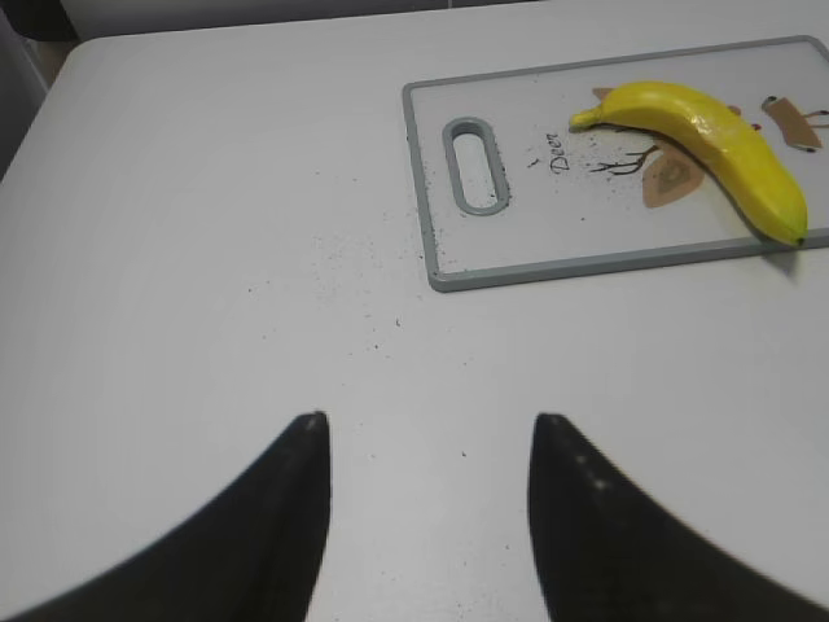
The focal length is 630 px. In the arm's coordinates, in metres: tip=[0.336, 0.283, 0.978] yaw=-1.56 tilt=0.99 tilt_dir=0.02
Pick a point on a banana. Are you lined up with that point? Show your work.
Banana: pixel (675, 110)
Where the gripper would land, going straight down: below the image
Offset right in the image ≈ 0.181 m
Offset up in the image ≈ 0.339 m
Image right, in the arm's axes = (cos(yaw), sin(yaw)) = (cos(-1.56), sin(-1.56)) = (0.011, -1.000)
Image up, in the arm's axes = (-sin(yaw), cos(yaw)) = (1.000, 0.011)
Move = offset right × image right + offset up × image up = 0.181 × (0.011, -1.000) + 0.339 × (1.000, 0.011) = (0.341, -0.177) m
Target = tip + move = (0.336, 0.283) + (0.341, -0.177) = (0.677, 0.106) m
Distance to move = √(0.341² + (-0.177)²) = 0.384 m
Lined up (within 0.02 m)? 0.384 ≥ 0.02, so no
